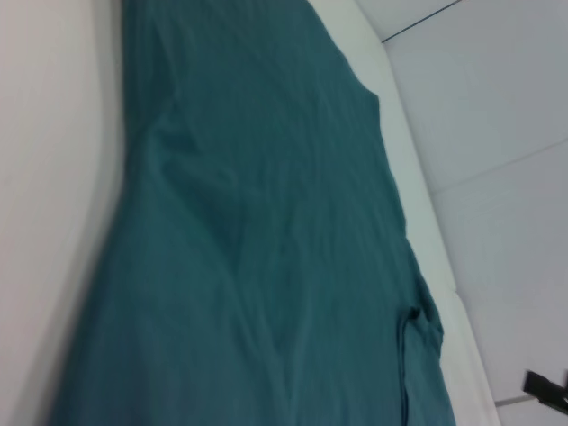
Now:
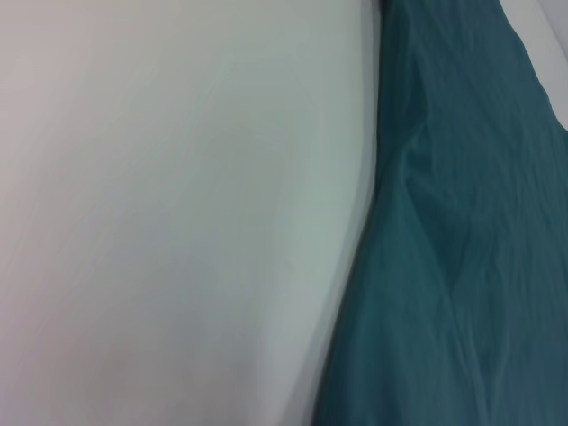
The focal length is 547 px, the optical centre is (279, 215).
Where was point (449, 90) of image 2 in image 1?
[224, 63]
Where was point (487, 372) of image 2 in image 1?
[284, 347]
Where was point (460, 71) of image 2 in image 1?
[237, 42]
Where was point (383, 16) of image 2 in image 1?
out of view
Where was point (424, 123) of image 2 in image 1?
[173, 101]
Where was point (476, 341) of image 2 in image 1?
[269, 319]
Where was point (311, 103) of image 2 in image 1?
[11, 92]
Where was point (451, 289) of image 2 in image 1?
[233, 272]
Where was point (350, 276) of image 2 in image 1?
[87, 286]
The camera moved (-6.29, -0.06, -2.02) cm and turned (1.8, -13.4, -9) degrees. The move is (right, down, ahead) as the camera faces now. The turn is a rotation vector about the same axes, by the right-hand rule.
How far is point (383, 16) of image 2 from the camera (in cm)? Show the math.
In image 1: out of view, so can't triangulate
Depth: about 38.3 cm
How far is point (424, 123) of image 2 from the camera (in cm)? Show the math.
In image 1: (173, 101)
Lens distortion: small
Corrected for the turn = (173, 101) rotated by (-1.8, 13.4, 9) degrees = (319, 115)
Disparity in x = 319 - 424 = -105 px
Pixels from centre = 319 - 279 = 40 px
Depth = (focal length * move right - pixels from centre * move ahead) / disparity = (547 * (-6.29) - 40 * (-2.02)) / (-105) = (-3440.63 - (-80.8)) / (-105) = -3359.83 / (-105) = 32.0 cm
